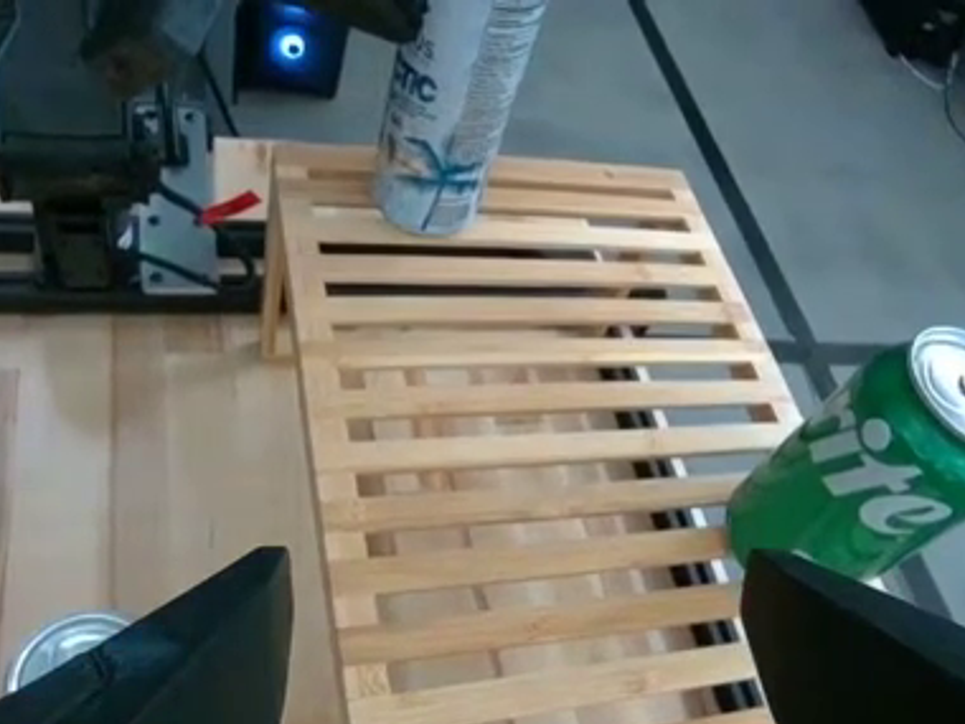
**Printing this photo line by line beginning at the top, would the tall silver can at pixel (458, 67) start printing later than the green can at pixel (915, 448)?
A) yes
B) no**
B

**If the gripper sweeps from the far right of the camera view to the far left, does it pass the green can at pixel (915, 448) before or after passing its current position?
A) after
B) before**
B

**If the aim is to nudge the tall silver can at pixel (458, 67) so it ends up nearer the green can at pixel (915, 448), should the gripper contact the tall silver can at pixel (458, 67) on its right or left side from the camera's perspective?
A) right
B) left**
B

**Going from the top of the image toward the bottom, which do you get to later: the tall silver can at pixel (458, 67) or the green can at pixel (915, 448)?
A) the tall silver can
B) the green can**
B

